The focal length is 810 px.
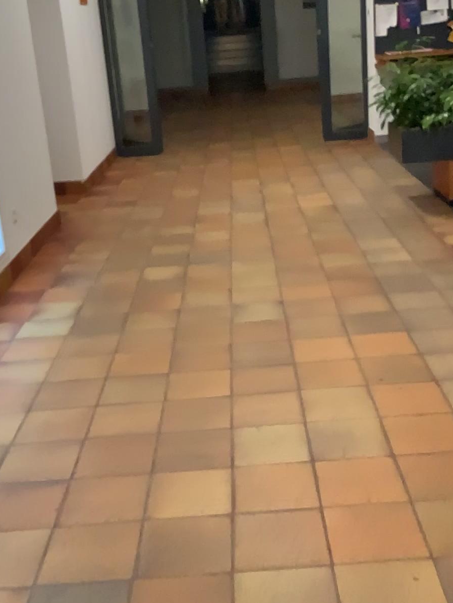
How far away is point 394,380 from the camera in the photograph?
300cm

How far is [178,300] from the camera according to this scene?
13.2 ft

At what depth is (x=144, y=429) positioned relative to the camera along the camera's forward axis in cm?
281

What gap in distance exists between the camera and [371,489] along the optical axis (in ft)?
7.74

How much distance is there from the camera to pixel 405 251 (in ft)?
14.6

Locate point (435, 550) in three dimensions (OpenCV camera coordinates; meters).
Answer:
(0.53, 0.63, 2.08)

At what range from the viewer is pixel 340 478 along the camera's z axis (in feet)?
7.96

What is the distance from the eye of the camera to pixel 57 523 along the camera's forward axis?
91.7 inches

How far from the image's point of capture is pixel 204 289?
13.6ft

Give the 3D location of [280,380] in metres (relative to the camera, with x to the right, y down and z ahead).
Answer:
(0.20, 0.30, 3.09)

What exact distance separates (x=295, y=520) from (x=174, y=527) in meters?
0.33

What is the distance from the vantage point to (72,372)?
130 inches

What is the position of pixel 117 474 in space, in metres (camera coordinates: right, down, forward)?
(-0.34, 0.53, 2.55)
